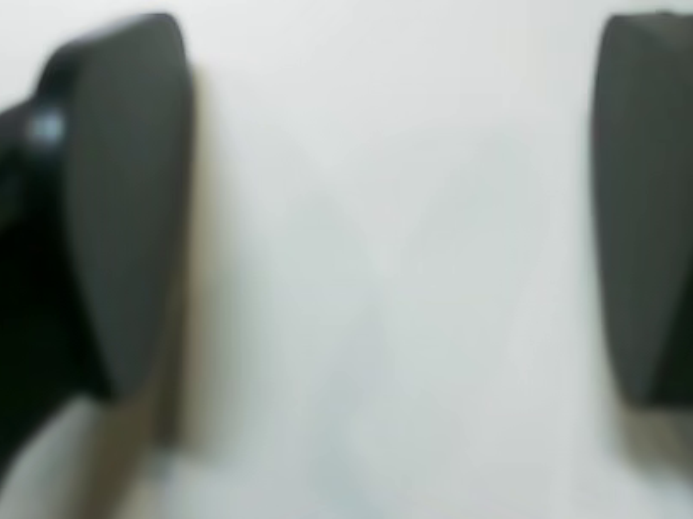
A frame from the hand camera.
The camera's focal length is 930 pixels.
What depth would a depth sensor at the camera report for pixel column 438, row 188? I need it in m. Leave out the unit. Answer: 0.123
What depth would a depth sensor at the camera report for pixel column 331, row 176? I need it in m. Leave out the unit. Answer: 0.122
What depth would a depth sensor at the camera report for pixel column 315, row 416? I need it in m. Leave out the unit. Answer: 0.123
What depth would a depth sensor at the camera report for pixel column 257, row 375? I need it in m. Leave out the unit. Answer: 0.123
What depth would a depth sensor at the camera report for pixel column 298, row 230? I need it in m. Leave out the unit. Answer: 0.122
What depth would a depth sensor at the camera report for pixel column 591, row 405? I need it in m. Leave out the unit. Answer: 0.125
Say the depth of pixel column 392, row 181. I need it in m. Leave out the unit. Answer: 0.123
